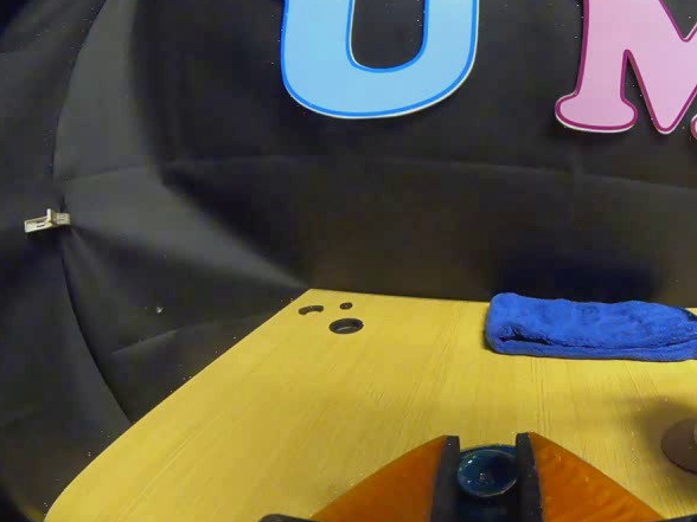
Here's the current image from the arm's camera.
From where this photo was taken, how far away is the spot at (595, 310) in mm? -> 506 mm
If you measured from the camera, would the spot at (648, 146) or the blue towel be closer? If it isn't there, say "n/a". -> The spot at (648, 146)
What is the distance between the camera and the spot at (475, 303) in mm? -> 621 mm
